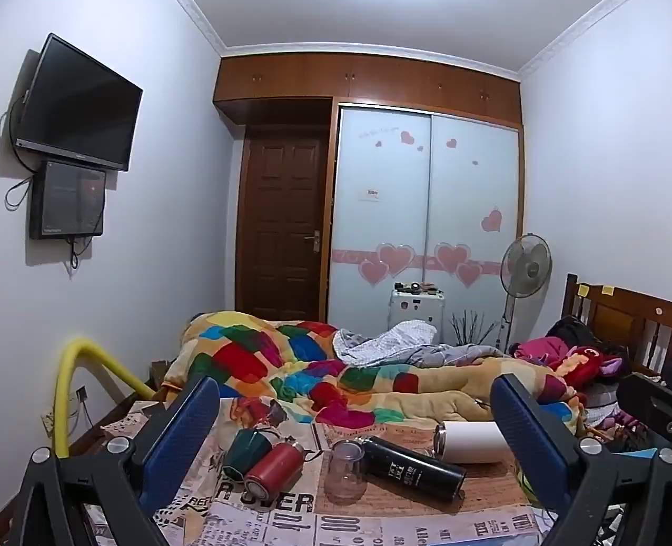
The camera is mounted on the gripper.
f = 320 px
Prompt: By how much does the camera's distance to the spot at 480,146 exceed its distance to the spot at 421,504?
[A] 396 cm [B] 186 cm
Response: B

Prompt: By how much does the camera's distance to the spot at 328,206 exceed its distance to the spot at 575,346?
[A] 117 cm [B] 71 cm [C] 195 cm
Response: A

Prompt: What distance separates the spot at 403,45 from the camera?
[A] 103 cm [B] 208 cm
Response: B

Prompt: Where along the depth axis is the spot at 339,130, counting from the camera?
[A] 235 cm [B] 580 cm [C] 369 cm
Response: A

Prompt: Report the depth value at the spot at 450,277.
[A] 241 cm [B] 485 cm
Response: A

